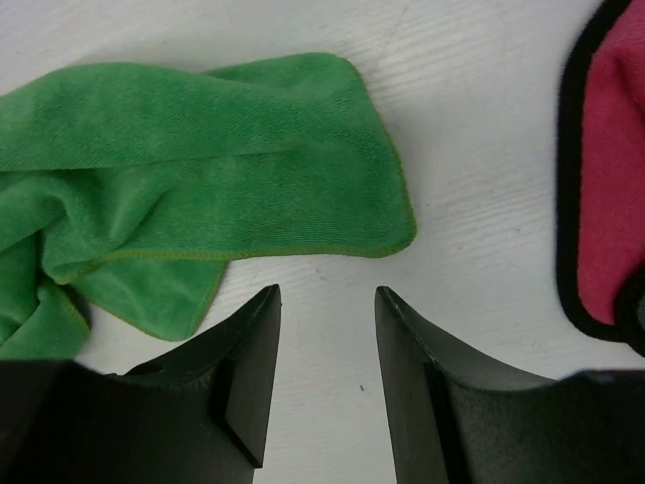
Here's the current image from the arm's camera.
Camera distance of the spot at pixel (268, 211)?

About 19.7 centimeters.

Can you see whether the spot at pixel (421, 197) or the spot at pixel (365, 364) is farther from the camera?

The spot at pixel (365, 364).

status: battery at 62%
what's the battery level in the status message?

the battery is at 62%.

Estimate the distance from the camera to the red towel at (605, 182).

About 17.3 centimeters.

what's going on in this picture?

a black gripper is pointing down at a white surface with a crumpled green cloth on the left and a pinkish-red cloth with black edging on the right.

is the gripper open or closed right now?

it's open

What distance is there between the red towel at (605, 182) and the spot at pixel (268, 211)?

About 15.4 centimeters.

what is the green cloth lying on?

the green cloth is lying on a white surface.

